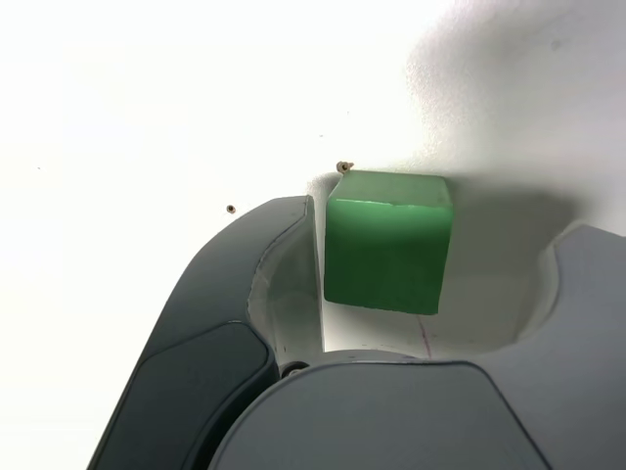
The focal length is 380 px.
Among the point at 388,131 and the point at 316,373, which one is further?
the point at 388,131

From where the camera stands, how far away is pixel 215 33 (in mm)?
153

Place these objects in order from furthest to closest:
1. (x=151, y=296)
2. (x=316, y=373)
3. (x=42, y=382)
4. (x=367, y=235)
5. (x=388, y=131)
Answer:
(x=42, y=382), (x=151, y=296), (x=388, y=131), (x=367, y=235), (x=316, y=373)

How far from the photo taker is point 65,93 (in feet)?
0.59

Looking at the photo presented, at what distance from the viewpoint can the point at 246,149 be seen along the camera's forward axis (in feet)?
0.55

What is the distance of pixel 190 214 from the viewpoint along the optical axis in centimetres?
18.8

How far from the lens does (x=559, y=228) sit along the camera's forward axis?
14.8cm

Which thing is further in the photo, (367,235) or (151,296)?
(151,296)

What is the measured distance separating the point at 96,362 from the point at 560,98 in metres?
0.29

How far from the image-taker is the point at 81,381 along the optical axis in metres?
0.26

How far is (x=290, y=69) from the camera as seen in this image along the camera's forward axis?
0.494 ft

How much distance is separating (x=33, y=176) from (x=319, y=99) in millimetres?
162

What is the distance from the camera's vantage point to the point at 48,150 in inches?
7.67

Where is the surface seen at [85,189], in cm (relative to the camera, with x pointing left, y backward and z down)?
(11.7, -19.8, -2.4)

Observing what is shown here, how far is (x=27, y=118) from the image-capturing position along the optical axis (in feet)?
0.62

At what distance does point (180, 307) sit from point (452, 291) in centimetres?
12.7

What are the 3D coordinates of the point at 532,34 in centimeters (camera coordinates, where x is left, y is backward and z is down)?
(-7.5, -12.7, -6.7)

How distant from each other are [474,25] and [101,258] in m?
0.21

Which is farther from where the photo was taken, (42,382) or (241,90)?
(42,382)

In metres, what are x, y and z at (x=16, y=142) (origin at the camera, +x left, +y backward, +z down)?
(0.154, -0.198, -0.049)

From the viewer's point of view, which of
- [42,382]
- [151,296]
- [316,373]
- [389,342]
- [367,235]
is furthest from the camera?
[42,382]

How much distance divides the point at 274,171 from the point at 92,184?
100 millimetres

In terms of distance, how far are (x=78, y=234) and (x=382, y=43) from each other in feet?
0.61
